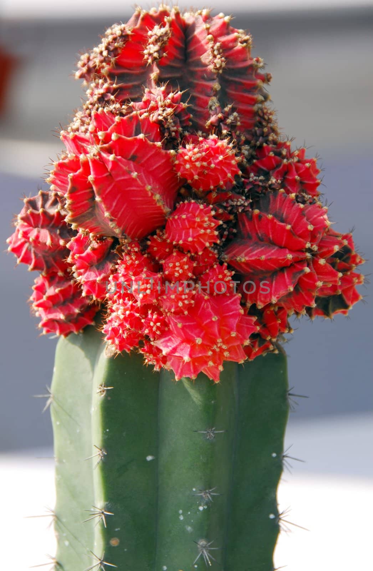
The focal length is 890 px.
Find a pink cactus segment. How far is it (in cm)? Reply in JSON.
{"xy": [117, 176], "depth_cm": 16.0}
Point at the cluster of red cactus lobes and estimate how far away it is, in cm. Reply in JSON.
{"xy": [182, 205], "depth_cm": 17.1}
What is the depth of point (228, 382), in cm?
18.2
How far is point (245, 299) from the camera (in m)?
0.178
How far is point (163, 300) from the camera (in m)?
0.169
